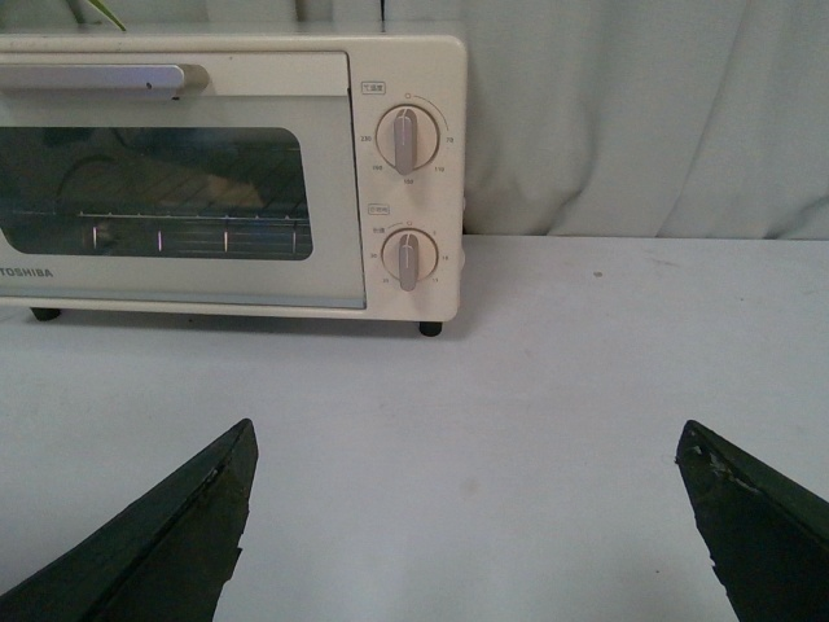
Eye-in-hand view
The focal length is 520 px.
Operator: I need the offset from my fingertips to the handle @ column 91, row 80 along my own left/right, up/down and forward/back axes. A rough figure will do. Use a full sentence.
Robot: The gripper-frame move from the fingertips to the handle @ column 91, row 80 is 18cm left, 4cm up and 22cm forward.
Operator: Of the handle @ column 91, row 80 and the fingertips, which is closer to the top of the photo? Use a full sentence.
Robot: The handle @ column 91, row 80 is nearer the top of the photo than the fingertips.
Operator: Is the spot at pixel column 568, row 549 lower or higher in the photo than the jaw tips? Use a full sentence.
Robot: In the photo, the spot at pixel column 568, row 549 appears lower than the jaw tips.
